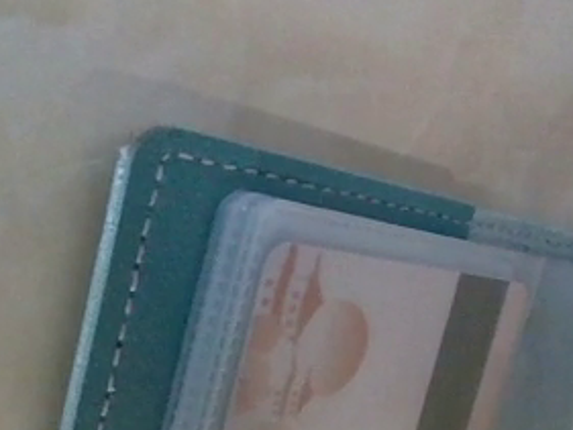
Could you estimate how far the spot at pixel (525, 84) is from the camera in cm? Round it. Number only. Answer: 13
The spot at pixel (313, 331) to the spot at pixel (5, 333), how far in cm? Round it. Number only. Answer: 4
Estimate how far from the lens the spot at pixel (313, 331) is. Use cm. Round it. Number only. Answer: 10
Distance of the spot at pixel (525, 84) relative to the spot at pixel (412, 229) in cm? Round it. Number only. Answer: 4
what's the real distance the spot at pixel (166, 373) to the spot at pixel (539, 178)
Use cm. Round it. Number only. Answer: 8
Give the depth of the spot at pixel (412, 229) relative to the camera. Use cm. Round it. Number only. Answer: 12
